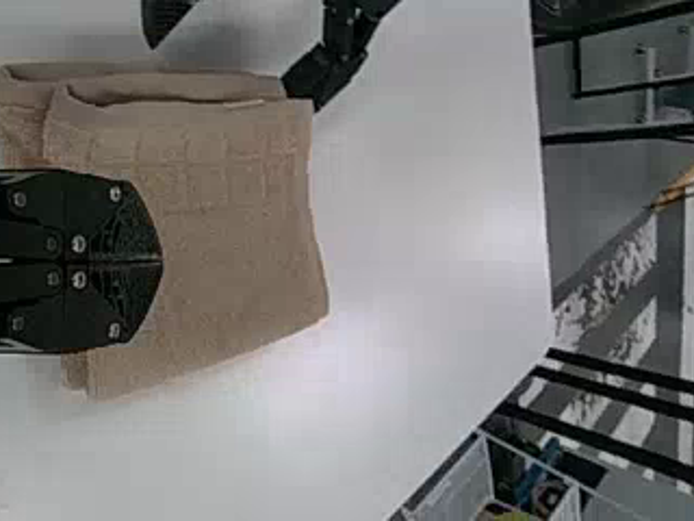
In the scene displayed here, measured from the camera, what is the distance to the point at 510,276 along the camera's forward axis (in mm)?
669

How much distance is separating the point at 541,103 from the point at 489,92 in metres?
2.092

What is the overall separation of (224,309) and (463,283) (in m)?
0.348

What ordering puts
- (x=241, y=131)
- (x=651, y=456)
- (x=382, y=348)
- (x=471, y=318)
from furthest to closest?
(x=651, y=456)
(x=471, y=318)
(x=382, y=348)
(x=241, y=131)

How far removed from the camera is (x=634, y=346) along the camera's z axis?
12.780 ft

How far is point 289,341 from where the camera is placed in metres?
0.413

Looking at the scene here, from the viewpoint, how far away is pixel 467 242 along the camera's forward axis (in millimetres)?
586

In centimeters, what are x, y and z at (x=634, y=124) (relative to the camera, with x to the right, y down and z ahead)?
(183.7, -86.9, 310.3)

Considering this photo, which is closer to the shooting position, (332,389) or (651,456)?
(332,389)

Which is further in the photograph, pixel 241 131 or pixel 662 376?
pixel 662 376

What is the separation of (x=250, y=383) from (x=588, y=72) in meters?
2.969

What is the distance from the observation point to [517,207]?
661mm

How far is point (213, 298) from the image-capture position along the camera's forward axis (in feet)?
1.051

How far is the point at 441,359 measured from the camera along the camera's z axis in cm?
57.7

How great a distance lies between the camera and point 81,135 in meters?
0.248

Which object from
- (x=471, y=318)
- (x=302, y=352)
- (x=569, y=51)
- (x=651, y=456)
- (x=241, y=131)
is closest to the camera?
(x=241, y=131)

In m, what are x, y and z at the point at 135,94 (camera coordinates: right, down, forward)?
(-0.123, -0.097, 0.266)

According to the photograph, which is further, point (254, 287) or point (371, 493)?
point (371, 493)

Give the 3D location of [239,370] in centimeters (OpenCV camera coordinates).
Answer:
(-8.8, 8.9, 38.0)

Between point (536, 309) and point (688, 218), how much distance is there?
15.969 ft

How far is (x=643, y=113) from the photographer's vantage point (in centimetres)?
344.0

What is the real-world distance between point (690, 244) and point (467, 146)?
5327 millimetres

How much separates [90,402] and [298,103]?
0.248m
